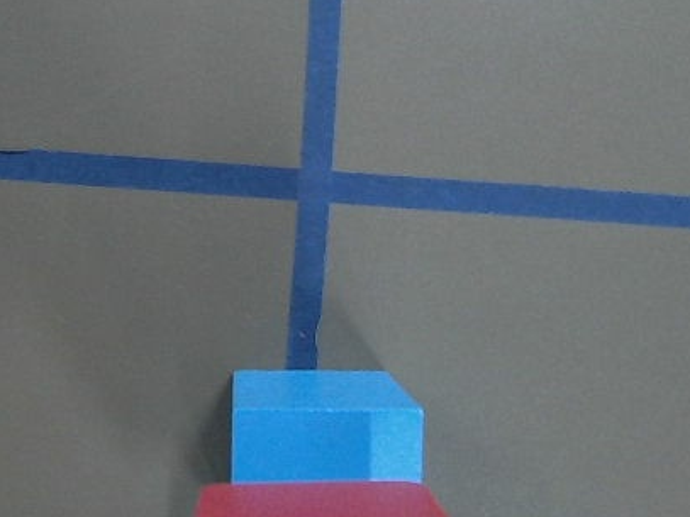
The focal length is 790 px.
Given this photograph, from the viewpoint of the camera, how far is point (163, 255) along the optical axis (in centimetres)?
24.3

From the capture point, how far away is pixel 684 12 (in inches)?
10.13

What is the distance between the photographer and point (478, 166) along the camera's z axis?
9.95 inches

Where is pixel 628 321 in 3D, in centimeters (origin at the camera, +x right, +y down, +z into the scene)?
(9.0, 2.0, 26.2)

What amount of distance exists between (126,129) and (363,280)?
3.48 inches

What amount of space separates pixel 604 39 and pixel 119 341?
0.180 metres

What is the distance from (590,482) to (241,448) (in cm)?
12.4

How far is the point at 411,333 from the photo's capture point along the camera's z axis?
0.254 metres

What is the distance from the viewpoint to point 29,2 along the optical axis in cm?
23.3

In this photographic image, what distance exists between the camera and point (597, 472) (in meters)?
0.264

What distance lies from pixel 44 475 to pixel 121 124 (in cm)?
11.3

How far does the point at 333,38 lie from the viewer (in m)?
0.245

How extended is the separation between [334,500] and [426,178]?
0.115m

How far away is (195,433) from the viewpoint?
24.8 centimetres

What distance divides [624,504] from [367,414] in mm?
110

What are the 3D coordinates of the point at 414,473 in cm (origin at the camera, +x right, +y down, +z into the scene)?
(1.8, 5.5, 20.8)

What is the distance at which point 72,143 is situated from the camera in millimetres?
237

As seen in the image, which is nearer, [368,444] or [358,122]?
[368,444]

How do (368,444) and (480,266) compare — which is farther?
(480,266)

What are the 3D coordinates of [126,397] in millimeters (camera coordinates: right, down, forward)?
(-69, 44, 245)
